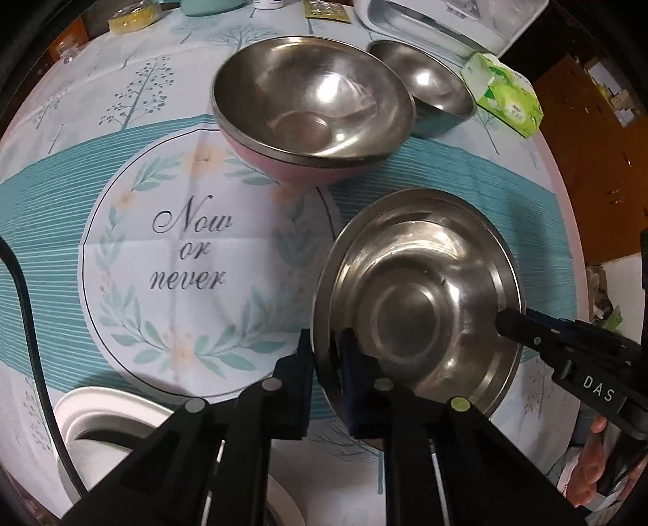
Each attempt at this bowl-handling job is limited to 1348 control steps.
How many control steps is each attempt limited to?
1348 control steps

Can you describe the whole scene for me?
Black gripper jaws reach over a table covered with a teal and white printed cloth, with one steel bowl close to the jaws and two more bowls behind it. A green soft pack and a white plastic item sit near the far edge of the table. On the right, a hand is partly visible beside another black device.

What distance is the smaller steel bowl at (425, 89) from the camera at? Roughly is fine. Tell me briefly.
Around 172 mm.

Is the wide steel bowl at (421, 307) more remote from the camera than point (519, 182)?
No.

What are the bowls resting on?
They are on a table covered with a teal and white cloth printed with leaves and lettering.

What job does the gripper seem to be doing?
Handling or stacking metal bowls

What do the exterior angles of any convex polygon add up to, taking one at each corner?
They always add up to 360 degrees.

